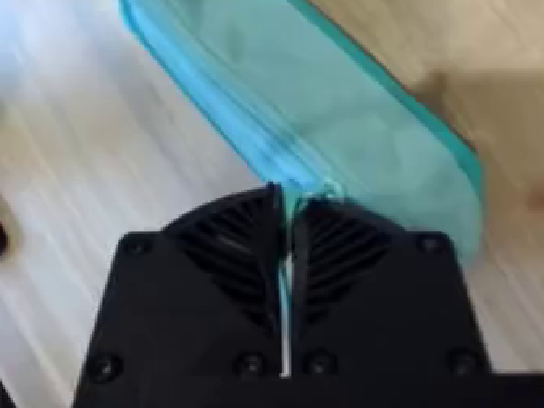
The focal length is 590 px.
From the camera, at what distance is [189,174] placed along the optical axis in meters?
0.35

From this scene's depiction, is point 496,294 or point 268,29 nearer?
point 268,29

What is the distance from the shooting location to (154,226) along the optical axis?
1.199 feet

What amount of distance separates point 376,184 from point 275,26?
87 mm

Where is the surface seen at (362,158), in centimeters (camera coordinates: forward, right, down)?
(24.6, 3.8, -1.9)

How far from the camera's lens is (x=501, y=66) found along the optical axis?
0.29 meters

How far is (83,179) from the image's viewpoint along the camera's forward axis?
376mm

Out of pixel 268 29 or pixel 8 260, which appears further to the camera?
pixel 8 260

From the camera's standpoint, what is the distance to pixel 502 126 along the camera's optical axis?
29.4 centimetres

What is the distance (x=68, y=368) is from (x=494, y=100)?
0.32 meters

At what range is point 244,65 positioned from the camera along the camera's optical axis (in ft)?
0.81

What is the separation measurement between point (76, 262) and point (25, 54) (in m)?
0.14

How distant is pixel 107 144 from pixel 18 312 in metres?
0.14

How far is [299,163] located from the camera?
0.24 meters

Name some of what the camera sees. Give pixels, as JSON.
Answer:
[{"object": "zipper", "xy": [289, 189]}]

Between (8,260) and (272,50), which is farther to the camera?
(8,260)

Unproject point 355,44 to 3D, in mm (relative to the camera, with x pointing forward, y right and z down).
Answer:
(299, 43, -82)

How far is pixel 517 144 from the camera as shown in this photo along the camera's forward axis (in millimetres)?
294
